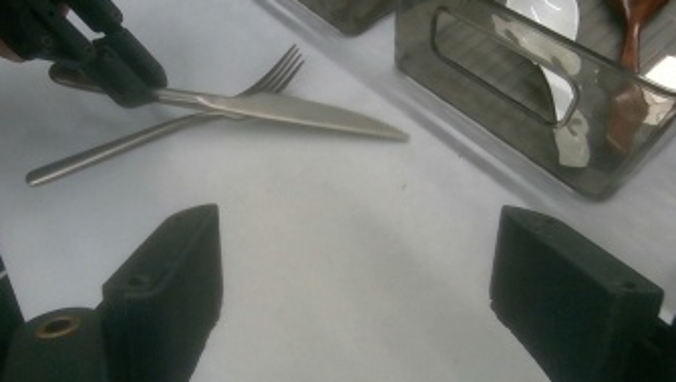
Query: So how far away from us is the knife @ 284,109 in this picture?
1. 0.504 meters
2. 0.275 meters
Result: 2.
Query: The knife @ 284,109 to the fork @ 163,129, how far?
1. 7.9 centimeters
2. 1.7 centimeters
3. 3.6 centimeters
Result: 1.
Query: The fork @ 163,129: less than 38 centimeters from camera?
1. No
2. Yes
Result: 2.
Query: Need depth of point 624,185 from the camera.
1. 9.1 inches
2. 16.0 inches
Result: 1.
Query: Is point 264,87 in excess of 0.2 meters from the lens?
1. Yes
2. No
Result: 1.
